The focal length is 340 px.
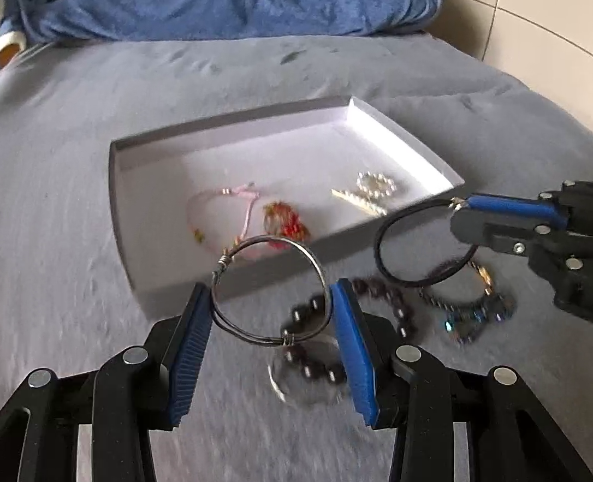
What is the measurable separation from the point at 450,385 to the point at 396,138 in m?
0.322

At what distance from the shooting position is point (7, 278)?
0.197 metres

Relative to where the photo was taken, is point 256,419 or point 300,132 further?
point 300,132

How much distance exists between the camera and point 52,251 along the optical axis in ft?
0.743

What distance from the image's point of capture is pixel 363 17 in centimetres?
80.4

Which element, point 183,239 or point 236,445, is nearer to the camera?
point 236,445

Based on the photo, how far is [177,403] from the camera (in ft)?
0.232

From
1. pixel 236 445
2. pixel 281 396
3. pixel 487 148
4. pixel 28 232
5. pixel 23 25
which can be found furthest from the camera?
pixel 23 25

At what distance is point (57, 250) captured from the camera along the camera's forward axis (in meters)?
0.228

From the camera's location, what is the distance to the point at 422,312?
0.229 metres

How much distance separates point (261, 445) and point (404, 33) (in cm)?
112.3

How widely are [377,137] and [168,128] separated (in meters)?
0.234

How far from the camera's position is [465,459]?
0.153 metres

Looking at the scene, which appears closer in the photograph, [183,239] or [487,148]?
[183,239]

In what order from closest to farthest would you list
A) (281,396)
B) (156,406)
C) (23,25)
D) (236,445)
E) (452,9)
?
(156,406) → (236,445) → (281,396) → (23,25) → (452,9)

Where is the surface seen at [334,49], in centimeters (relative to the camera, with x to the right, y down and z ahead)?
(9.3, -43.3, 67.6)

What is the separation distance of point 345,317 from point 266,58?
0.612 meters

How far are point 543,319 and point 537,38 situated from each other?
1.395m

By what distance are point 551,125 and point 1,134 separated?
0.970 meters

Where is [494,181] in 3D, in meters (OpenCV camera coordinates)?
(0.242, -0.066, 0.355)

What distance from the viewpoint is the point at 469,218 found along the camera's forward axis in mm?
147

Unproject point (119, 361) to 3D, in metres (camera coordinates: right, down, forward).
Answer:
(-0.043, 0.031, 0.072)

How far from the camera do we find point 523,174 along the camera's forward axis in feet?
1.227
